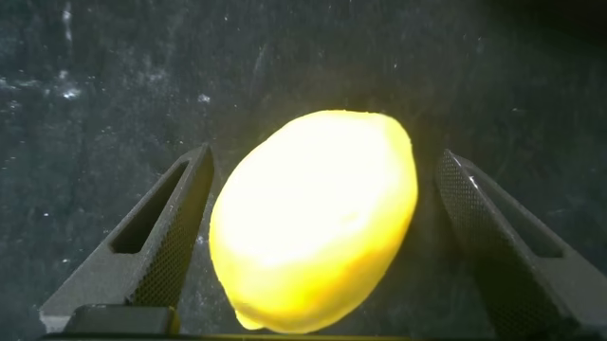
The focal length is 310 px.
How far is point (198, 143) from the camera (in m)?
0.144
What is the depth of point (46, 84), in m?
0.146
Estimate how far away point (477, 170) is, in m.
0.107
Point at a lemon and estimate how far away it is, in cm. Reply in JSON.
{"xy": [315, 205], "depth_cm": 8.5}
